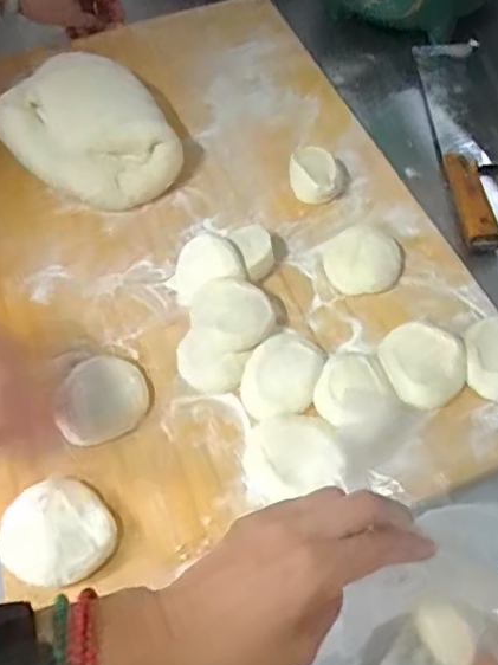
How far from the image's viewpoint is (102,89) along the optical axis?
2.208ft

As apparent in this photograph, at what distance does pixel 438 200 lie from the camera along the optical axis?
2.140 feet

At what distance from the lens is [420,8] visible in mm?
745

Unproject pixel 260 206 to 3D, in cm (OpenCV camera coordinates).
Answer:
(1.2, -12.0, 65.3)

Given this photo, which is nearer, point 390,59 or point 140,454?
point 140,454

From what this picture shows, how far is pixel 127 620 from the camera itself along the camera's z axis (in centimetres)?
31.5

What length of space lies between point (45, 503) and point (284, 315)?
0.228 m

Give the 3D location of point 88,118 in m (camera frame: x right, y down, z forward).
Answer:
(-0.151, -0.203, 0.668)

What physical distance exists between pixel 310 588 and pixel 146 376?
283 mm

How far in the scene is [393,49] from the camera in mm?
783

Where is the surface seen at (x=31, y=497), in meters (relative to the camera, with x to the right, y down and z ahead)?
(-0.146, 0.111, 0.490)

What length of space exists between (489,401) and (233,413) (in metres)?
0.194

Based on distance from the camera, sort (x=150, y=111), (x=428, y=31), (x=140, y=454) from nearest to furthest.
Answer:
(x=140, y=454) < (x=150, y=111) < (x=428, y=31)

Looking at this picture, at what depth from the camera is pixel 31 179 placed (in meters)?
0.715

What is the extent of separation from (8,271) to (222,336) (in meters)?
0.231

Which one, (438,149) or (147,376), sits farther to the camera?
(438,149)

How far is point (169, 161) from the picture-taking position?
664mm

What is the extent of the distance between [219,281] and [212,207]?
12.8 centimetres

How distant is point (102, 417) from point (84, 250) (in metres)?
0.189

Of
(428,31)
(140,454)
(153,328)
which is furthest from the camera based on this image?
(428,31)

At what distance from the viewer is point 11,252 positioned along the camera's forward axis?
661 millimetres

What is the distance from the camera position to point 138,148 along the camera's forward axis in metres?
0.652

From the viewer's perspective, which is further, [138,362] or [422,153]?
[422,153]
